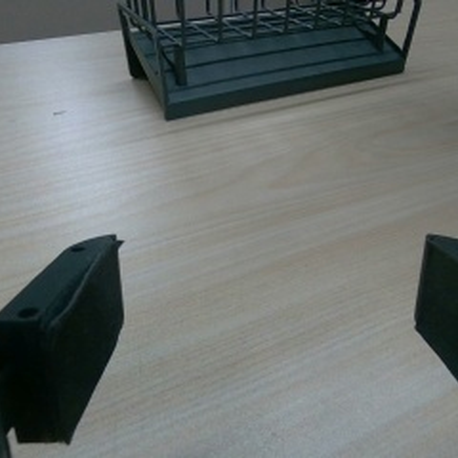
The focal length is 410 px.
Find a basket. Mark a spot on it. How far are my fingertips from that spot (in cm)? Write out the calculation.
Where the fingertips would meet: pixel (274, 252), depth ≈ 11.2 cm
Basket: pixel (271, 58), depth ≈ 33.3 cm
Ahead = object depth − fingertip depth = 33.3 − 11.2 = 22.1 cm
Right of the fingertips ≈ 1.9 cm
Down from the fingertips ≈ -14.4 cm
Straight-line distance = √(ahead² + right² + down²) = √(22.1² + 1.9² + (-14.4)²) = 26.4 cm
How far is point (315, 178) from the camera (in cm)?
24.3
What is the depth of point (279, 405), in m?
0.136
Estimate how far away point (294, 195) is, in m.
0.229
